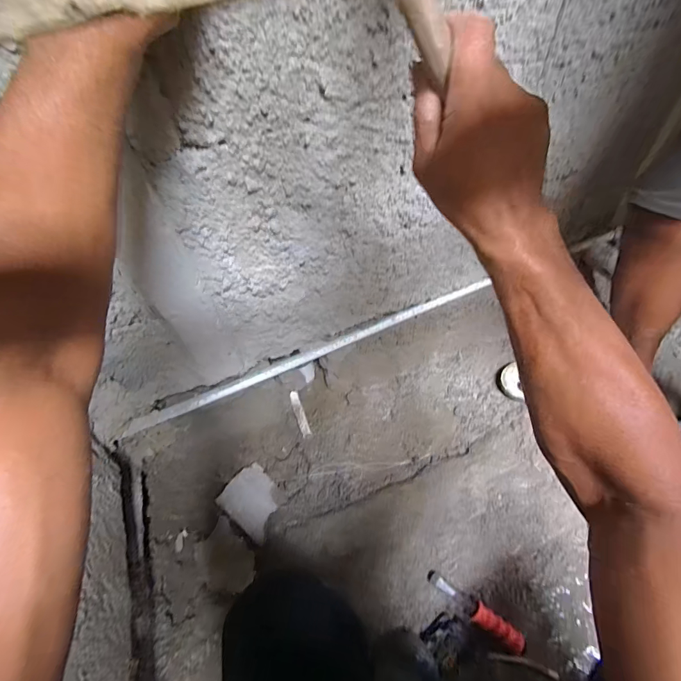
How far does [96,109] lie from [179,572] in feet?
2.551

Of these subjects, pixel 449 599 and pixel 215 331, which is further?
pixel 449 599

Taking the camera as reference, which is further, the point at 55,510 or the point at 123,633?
the point at 123,633

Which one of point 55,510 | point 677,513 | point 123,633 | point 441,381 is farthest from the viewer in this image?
point 441,381

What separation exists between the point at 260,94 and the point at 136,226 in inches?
7.92

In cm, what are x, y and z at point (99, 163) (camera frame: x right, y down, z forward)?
(-15.4, -11.3, 24.0)

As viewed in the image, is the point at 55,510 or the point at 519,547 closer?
the point at 55,510

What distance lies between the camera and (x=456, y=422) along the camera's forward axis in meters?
0.844

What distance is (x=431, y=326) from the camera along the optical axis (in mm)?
873

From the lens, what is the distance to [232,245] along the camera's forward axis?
0.527 meters

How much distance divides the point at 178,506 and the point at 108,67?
2.536ft

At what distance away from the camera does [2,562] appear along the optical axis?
0.176 metres

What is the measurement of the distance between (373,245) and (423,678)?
0.683 meters

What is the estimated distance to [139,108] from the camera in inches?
14.69

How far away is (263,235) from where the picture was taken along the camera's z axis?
533mm

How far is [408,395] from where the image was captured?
0.894 m

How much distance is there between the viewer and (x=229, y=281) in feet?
1.855

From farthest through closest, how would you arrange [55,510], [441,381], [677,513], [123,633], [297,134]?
[441,381] → [123,633] → [297,134] → [677,513] → [55,510]

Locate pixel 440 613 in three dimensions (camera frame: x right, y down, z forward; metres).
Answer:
(0.178, 0.485, 0.669)

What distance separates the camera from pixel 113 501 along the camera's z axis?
2.115ft

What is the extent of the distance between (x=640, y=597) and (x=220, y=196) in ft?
1.717

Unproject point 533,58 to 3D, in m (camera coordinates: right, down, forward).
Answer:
(0.256, -0.372, 0.496)

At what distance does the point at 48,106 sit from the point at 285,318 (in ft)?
1.503
